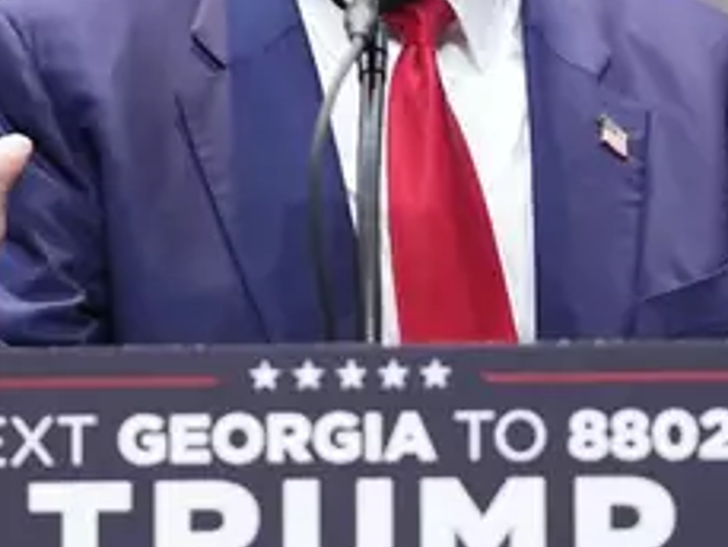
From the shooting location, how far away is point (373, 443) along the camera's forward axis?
3801 mm

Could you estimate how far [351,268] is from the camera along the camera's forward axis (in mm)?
4891

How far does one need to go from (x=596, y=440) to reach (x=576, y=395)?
2cm

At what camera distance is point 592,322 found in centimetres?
503

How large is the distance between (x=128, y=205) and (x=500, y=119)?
0.32 metres

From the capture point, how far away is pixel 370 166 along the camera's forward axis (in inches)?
167

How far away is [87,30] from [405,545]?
1.43 m

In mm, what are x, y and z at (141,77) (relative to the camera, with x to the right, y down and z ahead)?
(-153, -135, 5143)

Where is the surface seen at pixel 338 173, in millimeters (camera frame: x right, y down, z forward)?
(-17, -66, 4914)

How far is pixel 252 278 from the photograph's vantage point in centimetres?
495

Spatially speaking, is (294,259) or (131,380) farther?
(294,259)

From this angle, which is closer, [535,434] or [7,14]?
[535,434]

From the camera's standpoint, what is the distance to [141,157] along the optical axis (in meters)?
5.06

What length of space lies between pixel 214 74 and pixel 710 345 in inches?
52.9

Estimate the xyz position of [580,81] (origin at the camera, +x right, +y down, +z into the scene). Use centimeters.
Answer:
(15, -13, 520)

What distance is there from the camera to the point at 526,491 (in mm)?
3811

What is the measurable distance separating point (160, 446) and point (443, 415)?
145 mm

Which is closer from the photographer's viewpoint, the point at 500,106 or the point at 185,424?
the point at 185,424

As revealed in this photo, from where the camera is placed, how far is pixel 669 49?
17.5ft

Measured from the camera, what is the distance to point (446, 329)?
4888 mm

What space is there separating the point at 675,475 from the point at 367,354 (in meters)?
0.17
